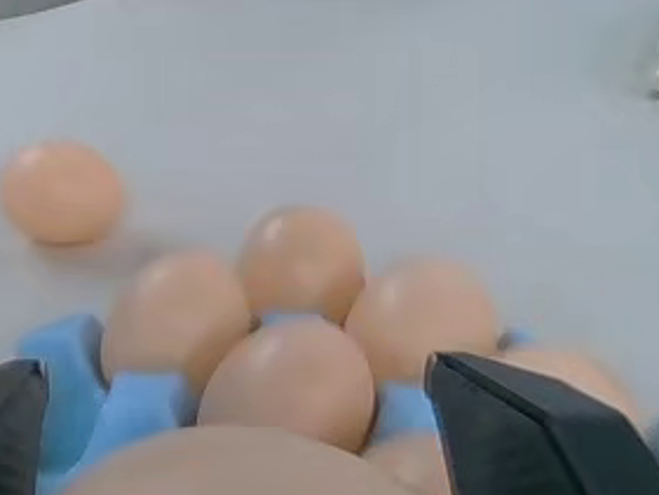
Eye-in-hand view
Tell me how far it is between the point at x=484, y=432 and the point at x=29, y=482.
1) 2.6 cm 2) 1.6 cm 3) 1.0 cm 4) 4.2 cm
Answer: 4
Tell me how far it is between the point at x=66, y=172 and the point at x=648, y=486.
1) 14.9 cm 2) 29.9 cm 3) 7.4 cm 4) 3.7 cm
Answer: 2
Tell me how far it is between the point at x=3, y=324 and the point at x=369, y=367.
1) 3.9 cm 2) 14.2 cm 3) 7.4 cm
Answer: 2
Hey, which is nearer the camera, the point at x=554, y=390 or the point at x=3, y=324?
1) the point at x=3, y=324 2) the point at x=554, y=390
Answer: 2
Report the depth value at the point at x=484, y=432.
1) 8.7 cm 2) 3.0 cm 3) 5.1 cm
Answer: 1
